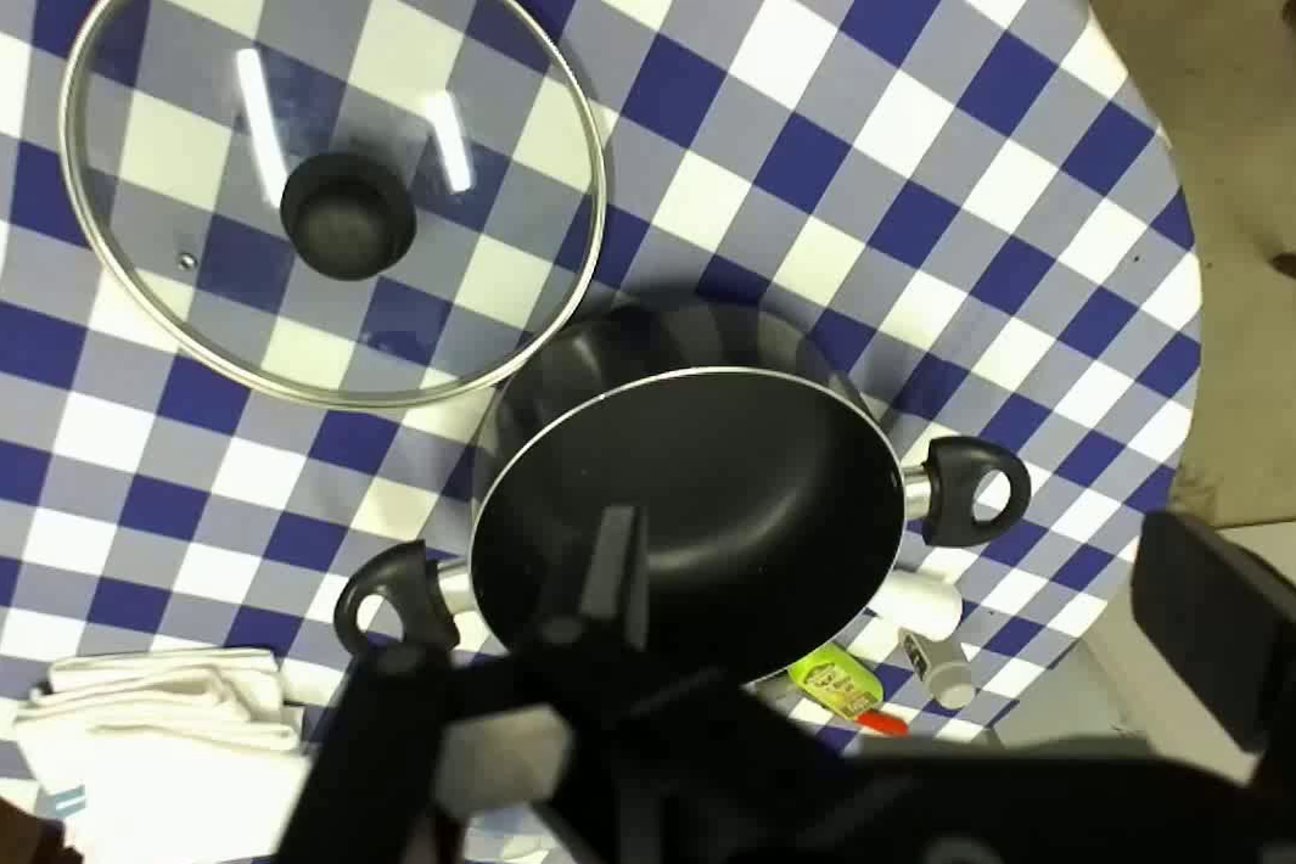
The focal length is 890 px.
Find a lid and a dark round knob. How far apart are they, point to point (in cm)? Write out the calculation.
Lid: at (336, 160), depth ≈ 41.3 cm
Dark round knob: at (347, 211), depth ≈ 39.7 cm
Offset across the image ≈ 3.0 cm
Depth offset = 41.3 - 39.7 = 1.6 cm
Distance = sqrt(offset across the image^2 + depth offset^2) = sqrt(3.0^2 + 1.6^2) = 3.4 cm
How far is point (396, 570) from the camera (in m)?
0.492
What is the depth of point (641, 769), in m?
0.093
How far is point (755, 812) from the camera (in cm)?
8.0
